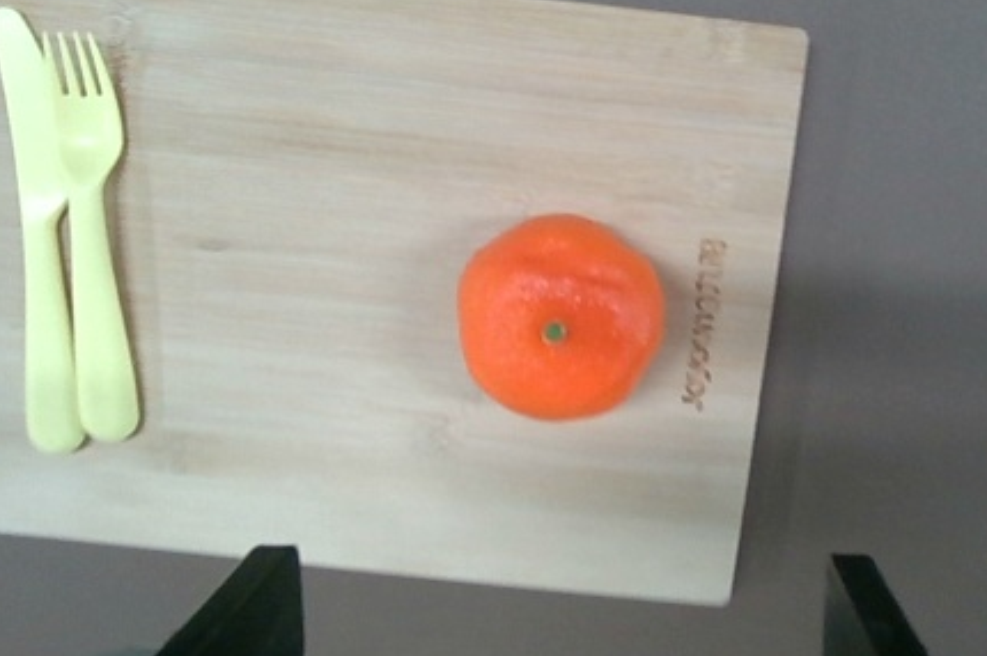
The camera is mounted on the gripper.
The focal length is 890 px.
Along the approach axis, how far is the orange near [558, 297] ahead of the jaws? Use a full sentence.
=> Along the tool axis, the orange near [558, 297] sits beyond the tool tip by 14.0cm.
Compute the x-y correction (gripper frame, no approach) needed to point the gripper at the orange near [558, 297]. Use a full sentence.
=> The sideways and vertical offset from the gripper's axis to the orange near [558, 297] is 1.0cm to the left and 4.0cm up.
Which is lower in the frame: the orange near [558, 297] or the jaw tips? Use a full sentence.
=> In the frame, the jaw tips appear lower than the orange near [558, 297].
